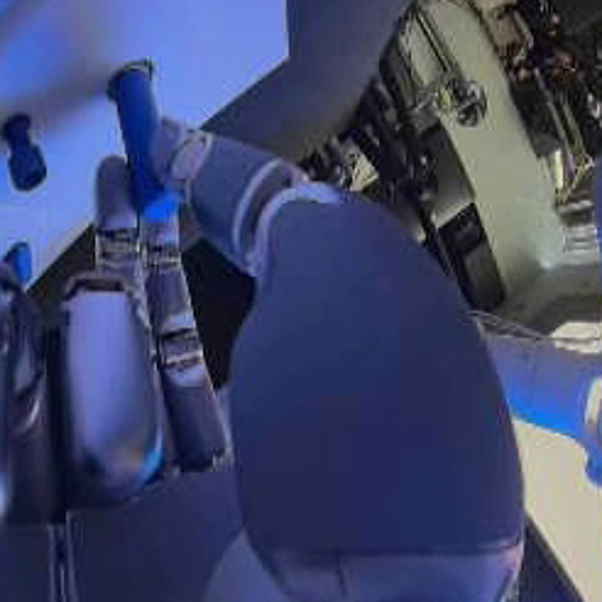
farther object (pixel (346, 13) | pixel (3, 221))	Pixel (346, 13).
farther object (pixel (3, 228) | pixel (30, 15))	Pixel (3, 228).
farther object (pixel (157, 42) | pixel (444, 184))	Pixel (444, 184).
measured distance pixel (346, 13) to pixel (30, 15)	21.4 cm.
pixel (157, 42) to pixel (444, 184) dist	151.6 cm.
